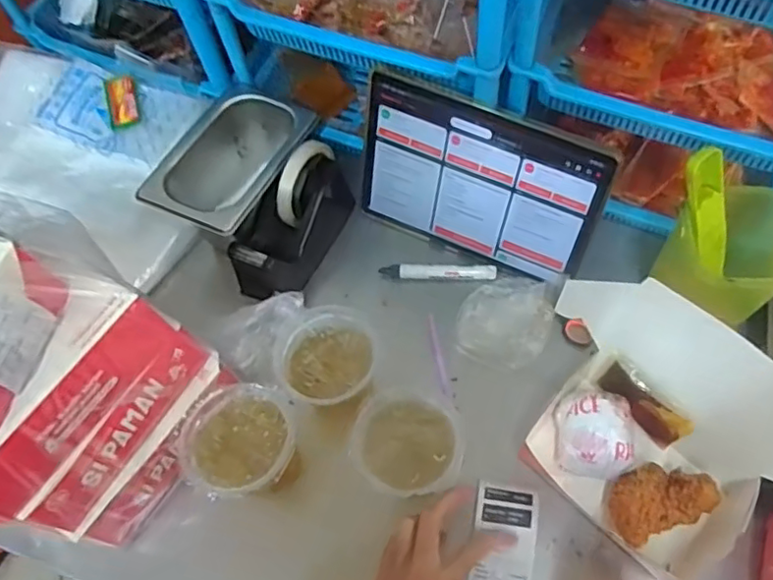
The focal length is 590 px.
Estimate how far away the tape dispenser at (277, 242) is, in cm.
61.5
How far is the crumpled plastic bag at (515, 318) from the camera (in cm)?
61.4
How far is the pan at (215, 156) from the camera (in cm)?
64.0
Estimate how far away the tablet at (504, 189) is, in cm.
60.7
